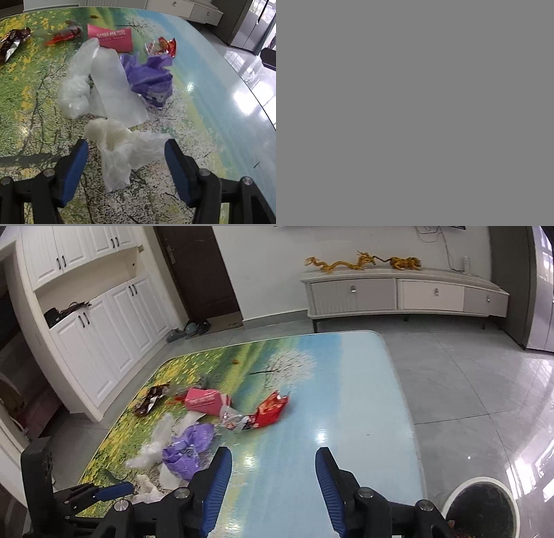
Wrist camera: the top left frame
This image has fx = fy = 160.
Q1. Which is at less depth: the table at <218, 61> or the white tissue at <118, 145>?
(1) the white tissue
(2) the table
A1. (1) the white tissue

Q2. distance from camera to pixel <83, 188>?
(1) 26.1 centimeters
(2) 11.9 centimeters
A2. (2) 11.9 centimeters

Q3. What depth would a depth sensor at the camera report for pixel <127, 20>?
(1) 18.3 centimeters
(2) 5.8 centimeters
(3) 10.3 centimeters
(4) 32.7 centimeters
A3. (4) 32.7 centimeters

Q4. Please report the distance between the lens and pixel <98, 121>.
(1) 13.1 centimeters
(2) 9.1 centimeters
A4. (1) 13.1 centimeters

Q5. In terms of distance to the camera, which is greater: pixel <27, 80> or pixel <241, 28>?
(1) pixel <241, 28>
(2) pixel <27, 80>
A5. (1) pixel <241, 28>

